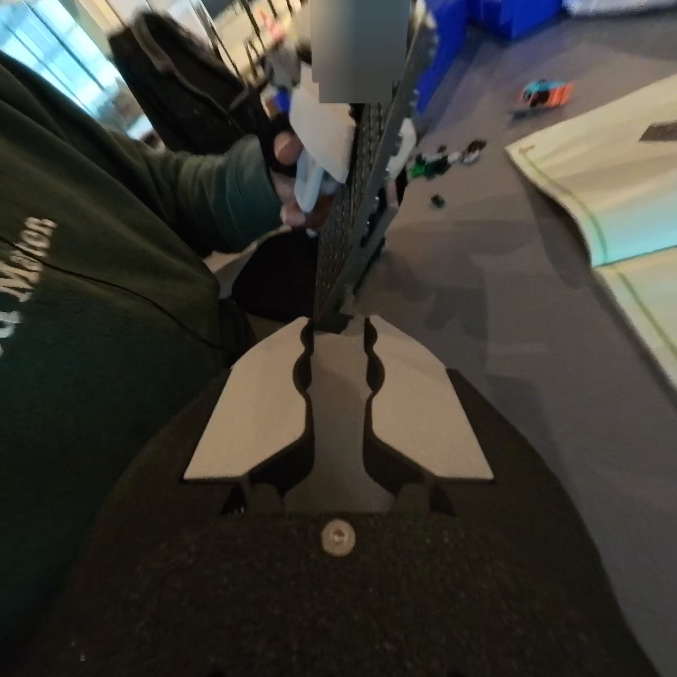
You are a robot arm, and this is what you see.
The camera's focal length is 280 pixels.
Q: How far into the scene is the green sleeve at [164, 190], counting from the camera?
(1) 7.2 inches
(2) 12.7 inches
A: (2)
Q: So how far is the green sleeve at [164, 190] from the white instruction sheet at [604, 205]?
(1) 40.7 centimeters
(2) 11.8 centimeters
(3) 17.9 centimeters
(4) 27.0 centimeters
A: (1)
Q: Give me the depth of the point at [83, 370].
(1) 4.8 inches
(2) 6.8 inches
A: (2)
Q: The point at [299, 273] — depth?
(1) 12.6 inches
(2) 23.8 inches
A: (1)
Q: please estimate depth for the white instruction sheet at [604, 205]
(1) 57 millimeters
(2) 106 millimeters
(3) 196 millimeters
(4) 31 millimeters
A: (3)
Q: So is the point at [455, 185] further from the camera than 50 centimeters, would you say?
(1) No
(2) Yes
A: (1)
